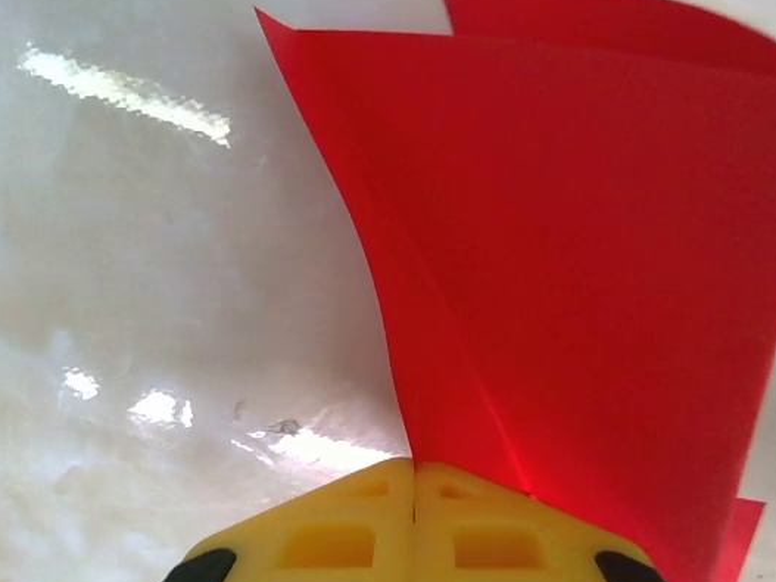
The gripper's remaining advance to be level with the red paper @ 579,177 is 4.0cm.
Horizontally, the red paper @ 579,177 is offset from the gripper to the right.
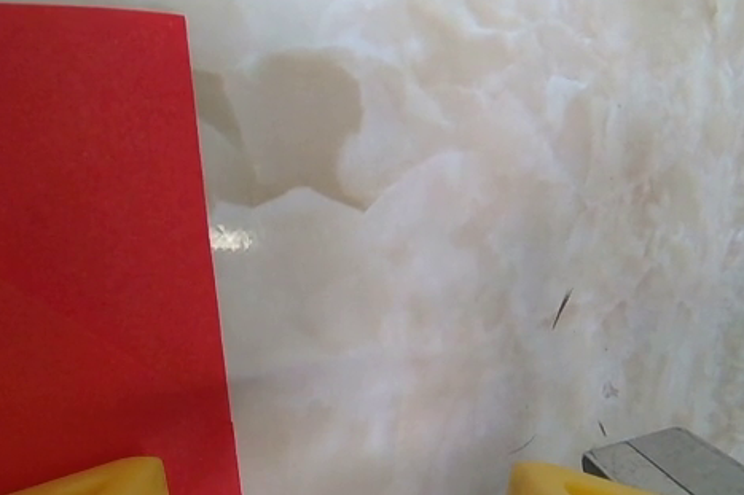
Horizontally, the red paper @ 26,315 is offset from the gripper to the left.
